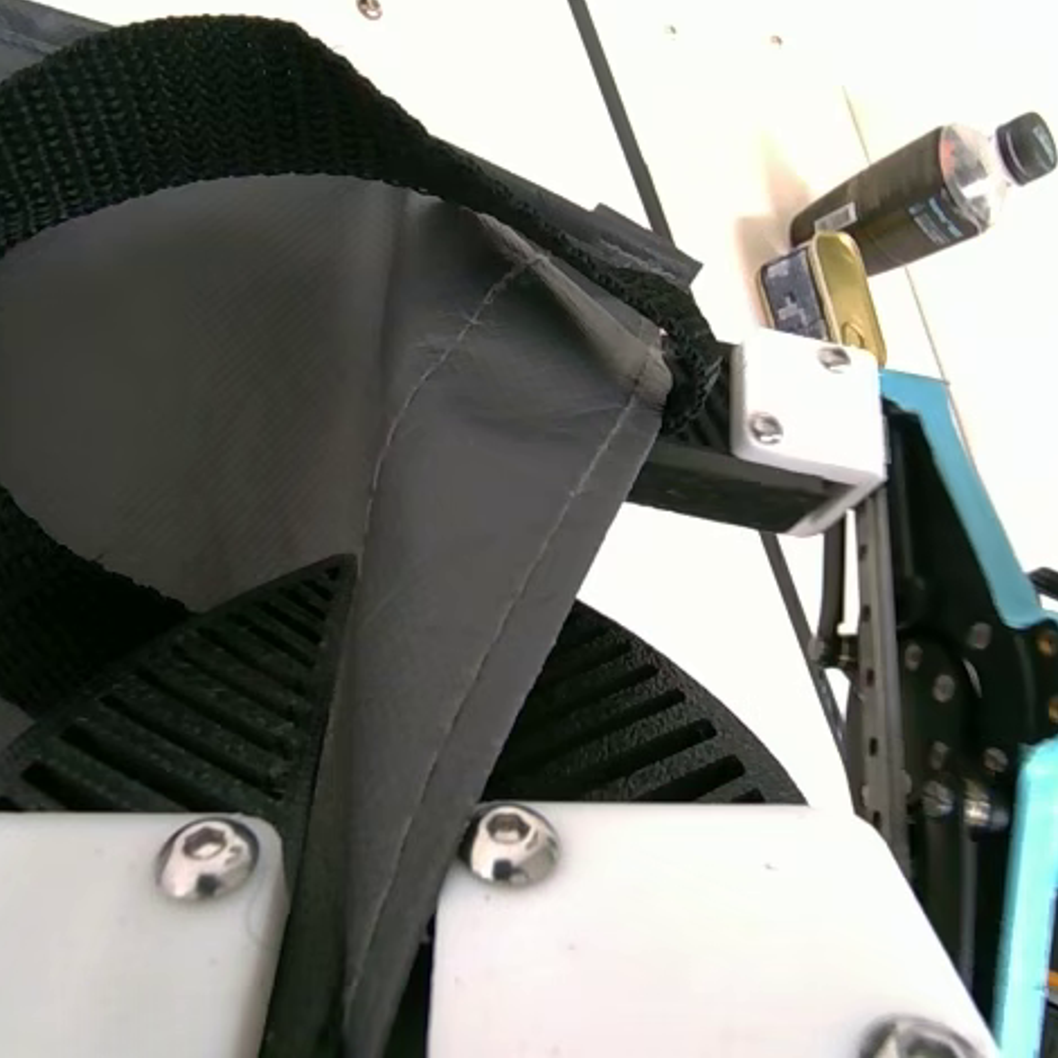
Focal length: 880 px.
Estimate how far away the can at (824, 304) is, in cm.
59.8
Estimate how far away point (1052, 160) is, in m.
0.543
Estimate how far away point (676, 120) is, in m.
0.607
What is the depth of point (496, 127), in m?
0.506
